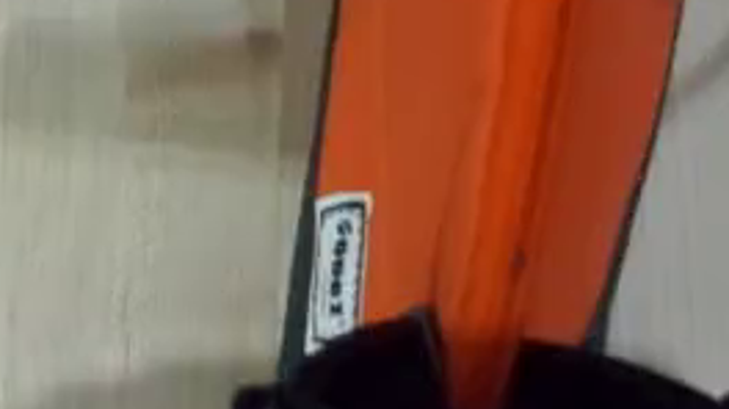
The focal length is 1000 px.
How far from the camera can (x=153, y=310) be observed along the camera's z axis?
0.277 meters

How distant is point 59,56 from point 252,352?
0.108 metres

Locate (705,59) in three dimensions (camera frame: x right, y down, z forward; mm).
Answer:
(91, -39, 296)

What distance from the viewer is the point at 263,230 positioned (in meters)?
0.283

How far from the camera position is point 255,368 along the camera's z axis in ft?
0.897

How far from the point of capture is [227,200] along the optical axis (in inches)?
11.25

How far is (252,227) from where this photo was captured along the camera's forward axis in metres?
0.284

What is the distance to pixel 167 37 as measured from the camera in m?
0.299

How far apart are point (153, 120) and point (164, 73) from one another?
0.015 m

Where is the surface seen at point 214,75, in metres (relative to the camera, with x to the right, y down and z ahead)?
(-0.044, -0.038, 0.296)

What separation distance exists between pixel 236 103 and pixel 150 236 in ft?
0.151

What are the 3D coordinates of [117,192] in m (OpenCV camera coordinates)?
(-0.072, -0.004, 0.286)

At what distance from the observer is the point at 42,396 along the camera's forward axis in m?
0.270

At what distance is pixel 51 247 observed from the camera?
282mm

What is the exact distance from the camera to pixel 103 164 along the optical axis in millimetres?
289
